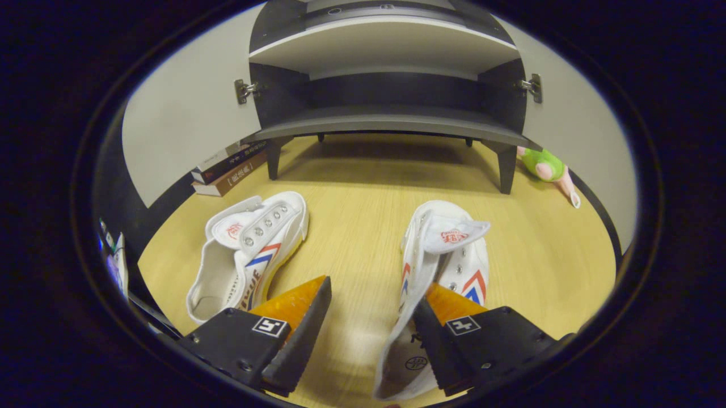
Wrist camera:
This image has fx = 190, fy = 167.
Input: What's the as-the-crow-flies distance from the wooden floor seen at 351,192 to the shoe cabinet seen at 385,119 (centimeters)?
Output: Around 14.2 centimeters
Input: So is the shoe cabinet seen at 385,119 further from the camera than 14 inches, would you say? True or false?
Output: False
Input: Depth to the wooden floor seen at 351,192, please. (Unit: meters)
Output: Around 0.296 meters
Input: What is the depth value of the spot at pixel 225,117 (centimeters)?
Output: Around 19.2 centimeters
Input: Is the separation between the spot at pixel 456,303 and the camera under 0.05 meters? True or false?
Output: False
